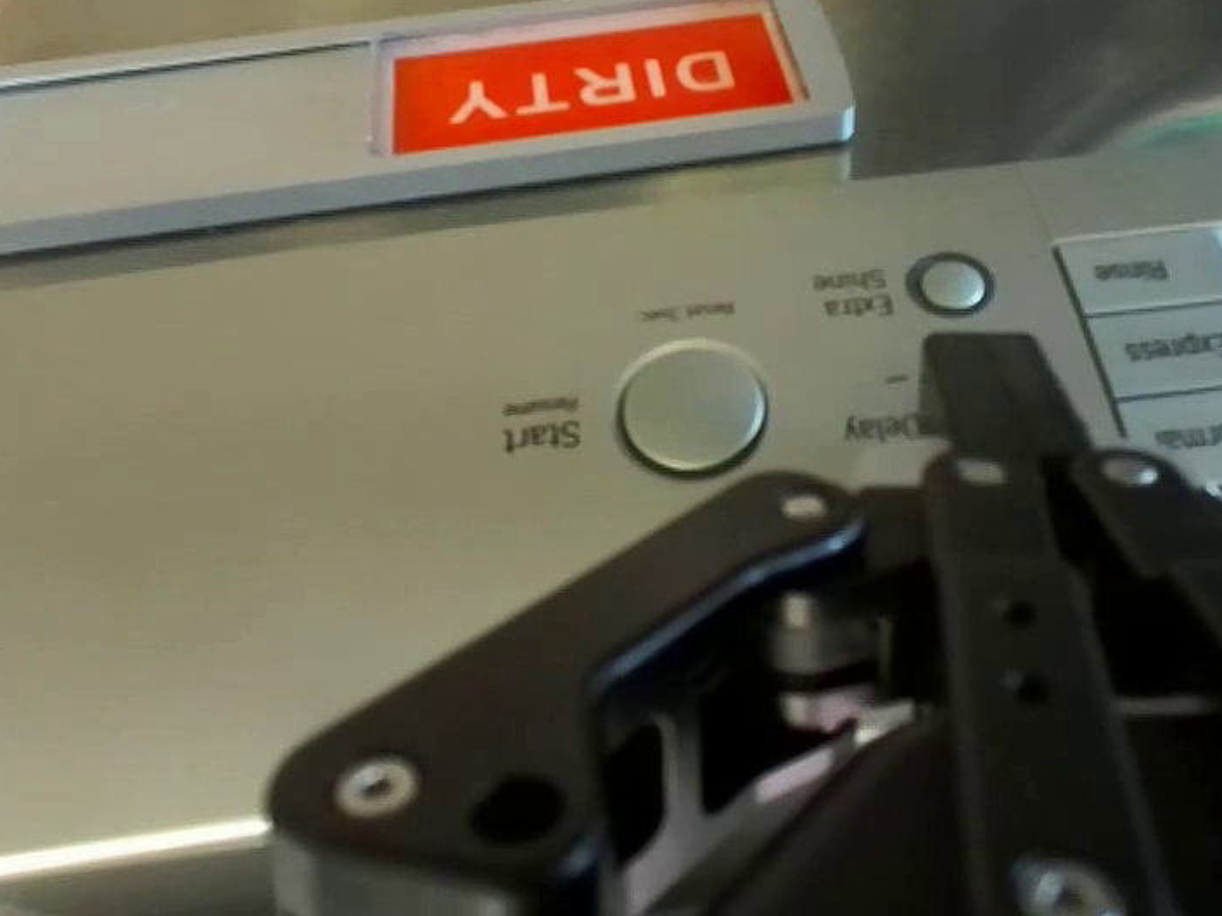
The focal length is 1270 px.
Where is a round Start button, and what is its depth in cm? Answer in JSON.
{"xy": [693, 407], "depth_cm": 18.2}
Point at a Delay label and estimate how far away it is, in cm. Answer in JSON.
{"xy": [880, 426], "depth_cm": 17.9}
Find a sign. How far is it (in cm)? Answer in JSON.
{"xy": [598, 87], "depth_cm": 24.3}
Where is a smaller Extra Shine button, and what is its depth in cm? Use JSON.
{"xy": [953, 284], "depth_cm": 19.5}
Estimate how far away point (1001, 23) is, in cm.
28.1
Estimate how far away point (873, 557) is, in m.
0.12
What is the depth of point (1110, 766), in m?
0.08
